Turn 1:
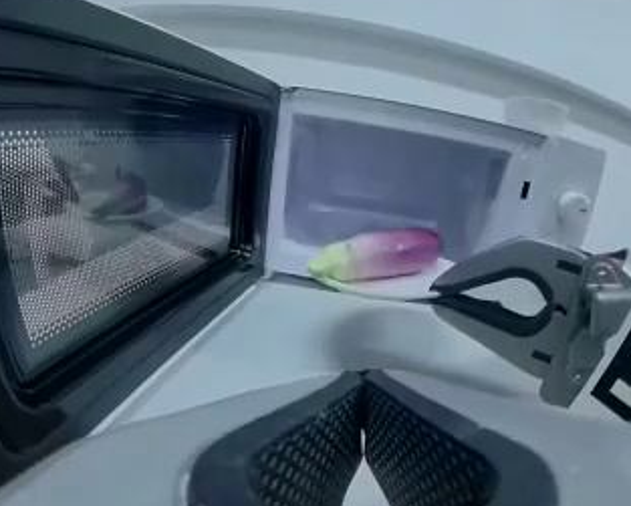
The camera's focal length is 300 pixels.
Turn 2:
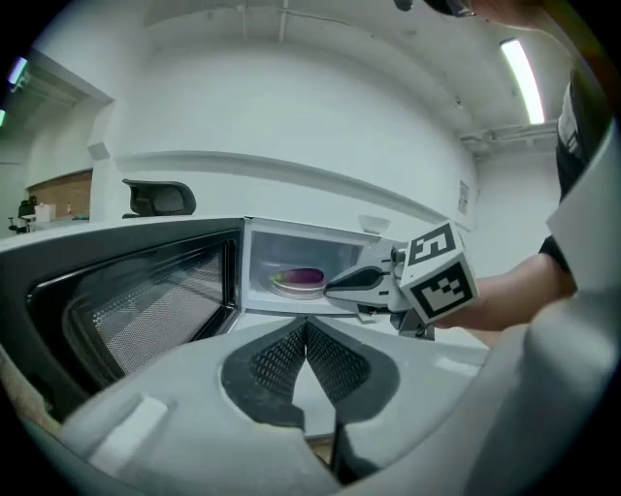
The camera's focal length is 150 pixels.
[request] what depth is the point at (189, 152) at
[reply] 39.2 in
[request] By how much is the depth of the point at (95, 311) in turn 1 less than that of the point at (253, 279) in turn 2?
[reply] 10.9 in
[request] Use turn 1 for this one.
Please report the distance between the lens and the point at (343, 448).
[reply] 3.7 in
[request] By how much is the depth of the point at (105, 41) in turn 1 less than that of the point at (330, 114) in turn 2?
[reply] 39.9 in
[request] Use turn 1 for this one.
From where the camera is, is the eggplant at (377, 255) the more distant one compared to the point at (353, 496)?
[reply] Yep
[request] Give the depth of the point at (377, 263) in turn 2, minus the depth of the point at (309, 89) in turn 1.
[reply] -4.5 in
